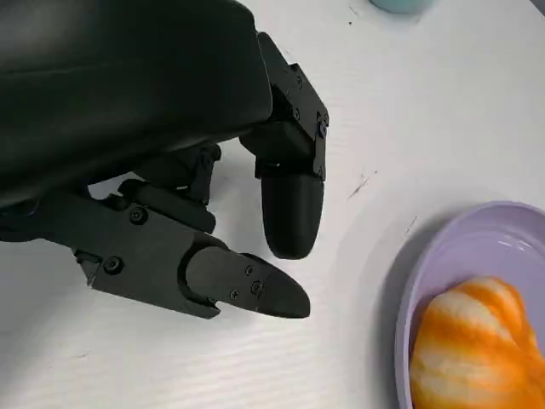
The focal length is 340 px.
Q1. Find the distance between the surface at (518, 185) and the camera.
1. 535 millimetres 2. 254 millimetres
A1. 2. 254 millimetres

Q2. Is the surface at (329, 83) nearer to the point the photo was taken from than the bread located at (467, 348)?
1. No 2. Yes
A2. 1. No

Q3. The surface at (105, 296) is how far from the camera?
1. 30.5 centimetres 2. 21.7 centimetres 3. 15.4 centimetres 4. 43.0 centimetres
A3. 3. 15.4 centimetres

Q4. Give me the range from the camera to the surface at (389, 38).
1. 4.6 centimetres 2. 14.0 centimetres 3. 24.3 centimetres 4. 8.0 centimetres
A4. 3. 24.3 centimetres

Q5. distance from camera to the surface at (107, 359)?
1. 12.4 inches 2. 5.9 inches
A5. 2. 5.9 inches

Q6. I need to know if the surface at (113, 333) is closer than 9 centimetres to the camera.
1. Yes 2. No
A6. 2. No

